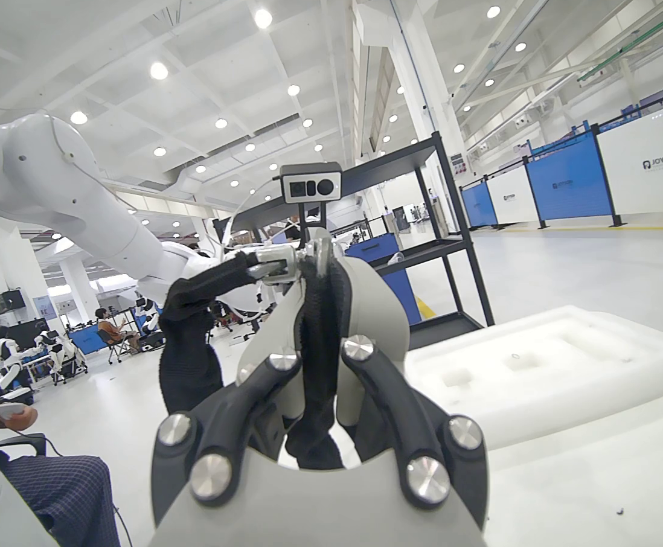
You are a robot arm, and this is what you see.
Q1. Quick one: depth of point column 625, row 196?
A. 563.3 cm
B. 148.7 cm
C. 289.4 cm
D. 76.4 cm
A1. C

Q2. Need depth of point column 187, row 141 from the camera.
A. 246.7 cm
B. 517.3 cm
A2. B

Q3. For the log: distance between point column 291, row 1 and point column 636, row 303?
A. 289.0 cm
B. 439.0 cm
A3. B

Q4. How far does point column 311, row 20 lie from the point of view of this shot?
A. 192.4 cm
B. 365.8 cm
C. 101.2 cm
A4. B

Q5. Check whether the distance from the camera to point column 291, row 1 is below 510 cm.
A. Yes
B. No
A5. A

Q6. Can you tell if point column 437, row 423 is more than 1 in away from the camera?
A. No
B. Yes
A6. B

